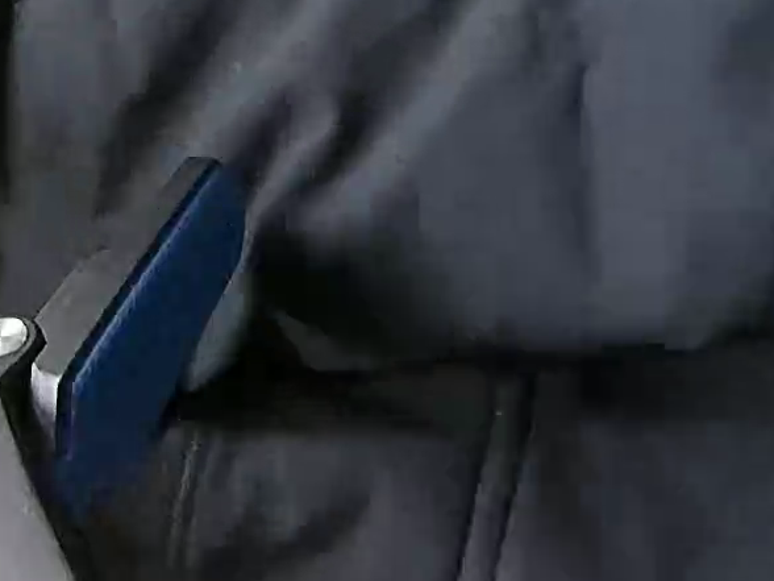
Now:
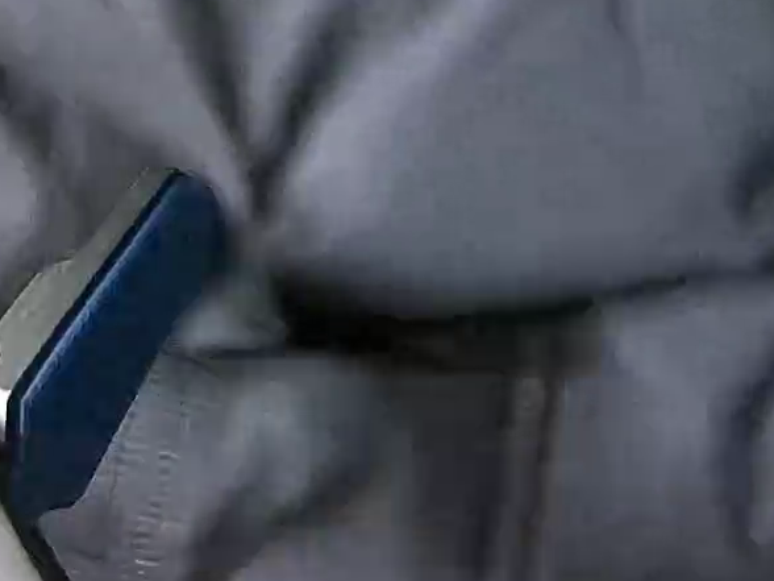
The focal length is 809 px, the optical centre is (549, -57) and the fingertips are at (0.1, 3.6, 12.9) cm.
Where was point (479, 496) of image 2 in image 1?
[454, 533]
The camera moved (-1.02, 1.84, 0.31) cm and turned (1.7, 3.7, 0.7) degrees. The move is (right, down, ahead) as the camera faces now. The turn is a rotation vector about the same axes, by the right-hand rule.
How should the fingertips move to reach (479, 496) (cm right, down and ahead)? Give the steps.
Match in image 1: (454, 533)
Lens distortion: too large to triangulate
Depth ≈ 9.0 cm
Right of the camera ≈ -0.9 cm
Down from the camera ≈ 7.5 cm
From the fingertips = (right, down, depth) - fingertips = (-0.9, 7.5, 9.0) - (0.1, 3.6, 12.9) = (-1.0, 3.9, -3.9) cm
Would the fingertips close on that exact spot? no
